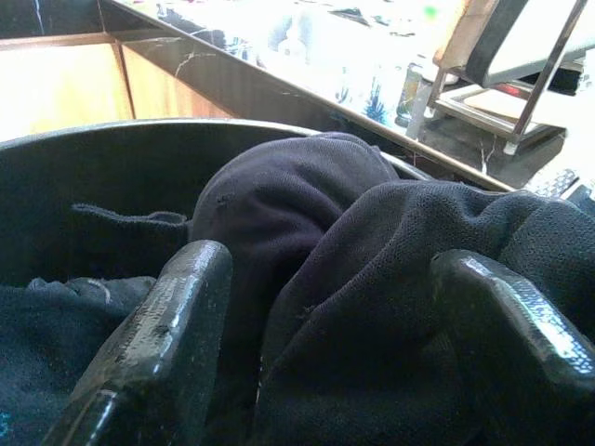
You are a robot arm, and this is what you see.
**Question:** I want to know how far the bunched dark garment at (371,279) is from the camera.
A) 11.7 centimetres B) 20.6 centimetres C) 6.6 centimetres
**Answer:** A

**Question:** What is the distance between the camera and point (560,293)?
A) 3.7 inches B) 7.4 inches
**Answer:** A

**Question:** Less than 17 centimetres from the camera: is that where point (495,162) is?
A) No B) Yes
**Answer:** A

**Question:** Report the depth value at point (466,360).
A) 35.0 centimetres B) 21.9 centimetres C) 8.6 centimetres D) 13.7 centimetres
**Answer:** C

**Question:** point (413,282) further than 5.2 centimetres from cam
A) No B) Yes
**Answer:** B

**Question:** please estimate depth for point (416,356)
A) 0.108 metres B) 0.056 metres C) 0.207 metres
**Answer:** A

